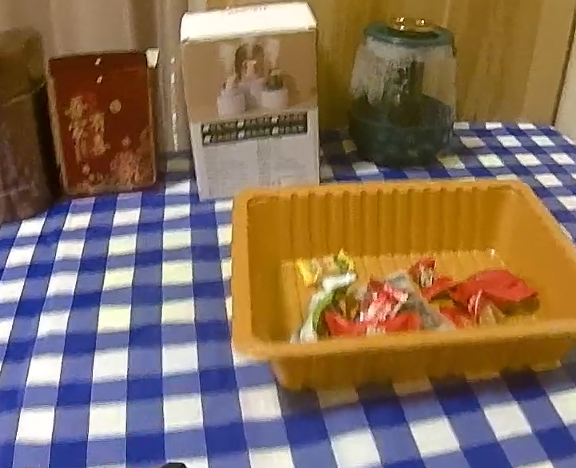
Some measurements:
* **the point at (541, 224) vs the point at (387, 141) nearer camera:** the point at (541, 224)
* **the point at (478, 295) vs the point at (568, 25) nearer camera:** the point at (478, 295)
* **the point at (272, 3) vs the point at (244, 65) nearer camera:** the point at (244, 65)
* **Euclidean the point at (431, 61)–the point at (568, 25):** 29 cm
* **the point at (431, 61) depth estimate:** 62 cm
